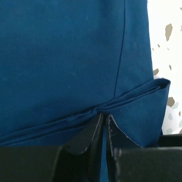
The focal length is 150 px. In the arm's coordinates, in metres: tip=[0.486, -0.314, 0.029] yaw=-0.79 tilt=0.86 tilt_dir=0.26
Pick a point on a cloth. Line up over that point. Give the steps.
Cloth: at (57, 57)
Spot straight below the gripper: (98, 113)
Gap right in the picture ≈ -0.041 m
Gap up in the picture ≈ 0.057 m
Picture right, in the arm's axes = (cos(yaw), sin(yaw)) = (cos(-0.79), sin(-0.79)) = (0.704, -0.710)
Picture up, in the arm's axes = (-sin(yaw), cos(yaw)) = (0.710, 0.704)
Move = gap right × picture right + gap up × picture up = -0.041 × (0.704, -0.710) + 0.057 × (0.710, 0.704) = (0.012, 0.069) m
New position = tip + move = (0.486, -0.314) + (0.012, 0.069) = (0.498, -0.245) m
Length of the move = √(0.012² + 0.069²) = 0.070 m
Lined up to begin with (within 0.02 m)? 0.070 ≥ 0.02, so no
